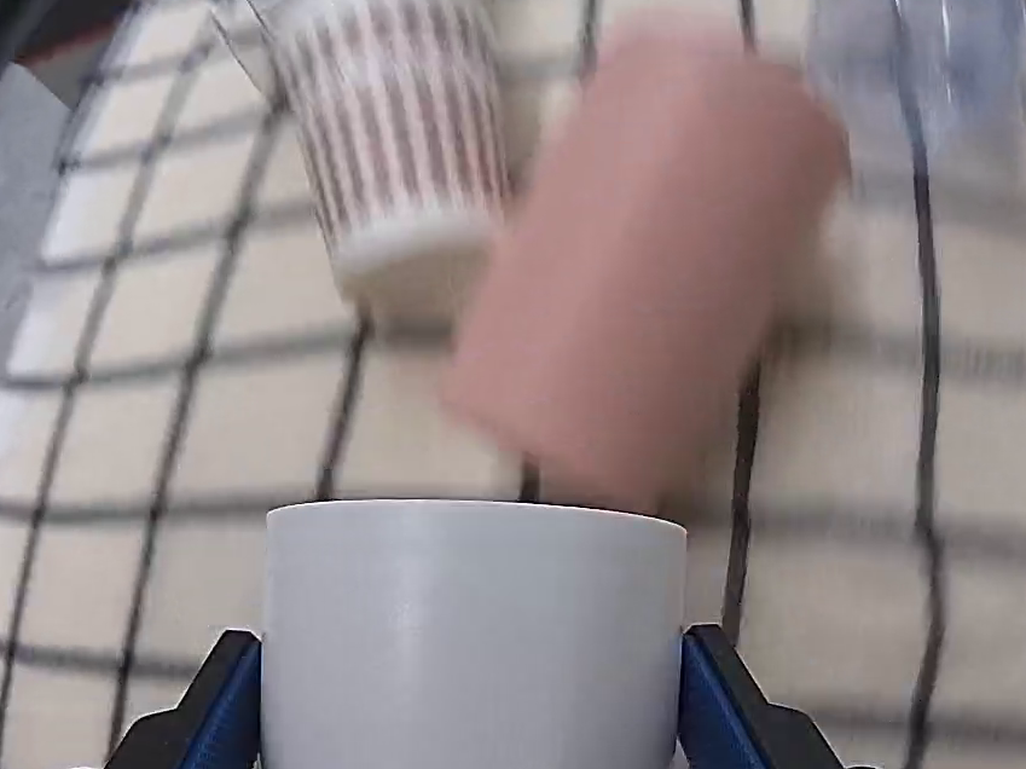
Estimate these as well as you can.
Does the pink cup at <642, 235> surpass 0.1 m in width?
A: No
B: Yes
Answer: A: No
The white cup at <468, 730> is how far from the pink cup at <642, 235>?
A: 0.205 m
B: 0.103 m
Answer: B: 0.103 m
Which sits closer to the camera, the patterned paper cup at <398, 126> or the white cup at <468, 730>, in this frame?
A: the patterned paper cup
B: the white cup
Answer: B: the white cup
